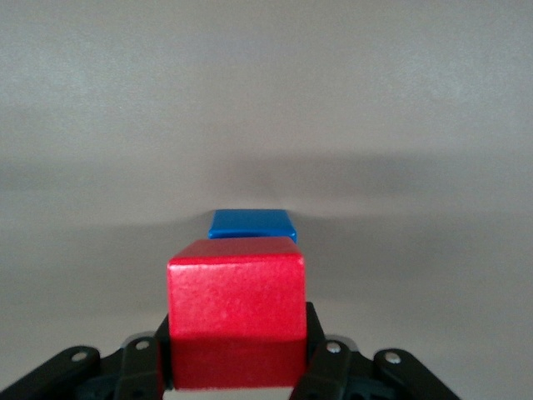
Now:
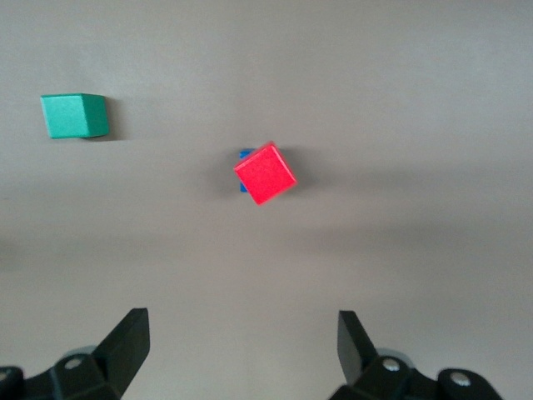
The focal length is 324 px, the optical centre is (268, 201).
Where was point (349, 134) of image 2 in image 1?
[416, 184]
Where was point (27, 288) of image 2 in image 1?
out of view
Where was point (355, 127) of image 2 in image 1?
[427, 171]
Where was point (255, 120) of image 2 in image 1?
[241, 155]
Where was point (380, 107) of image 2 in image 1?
[473, 135]
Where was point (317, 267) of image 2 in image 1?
out of view
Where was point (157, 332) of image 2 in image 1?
out of view
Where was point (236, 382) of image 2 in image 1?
out of view
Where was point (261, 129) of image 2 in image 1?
[254, 173]
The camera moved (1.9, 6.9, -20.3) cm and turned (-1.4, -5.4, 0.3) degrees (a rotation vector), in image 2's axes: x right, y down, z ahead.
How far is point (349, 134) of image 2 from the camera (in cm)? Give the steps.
Same point in image 1: (416, 184)
Lens distortion: small
With the camera's turn undone = (416, 184) rotated by (1.4, 5.4, -0.3) degrees = (455, 174)
Parallax in x = 455 − 349 = 106 px
Pixels from centre = 455 − 268 = 187 px
Depth = (focal length × move right − pixels from centre × move ahead) / parallax = (324 × 1.9 − 187 × (-20.3)) / 106 = (615.6 − (-3796.1)) / 106 = 4411.7 / 106 = 41.6 cm
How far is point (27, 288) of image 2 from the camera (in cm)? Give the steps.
Same point in image 1: out of view, so can't triangulate
Depth by eye ≈ 47.4 cm
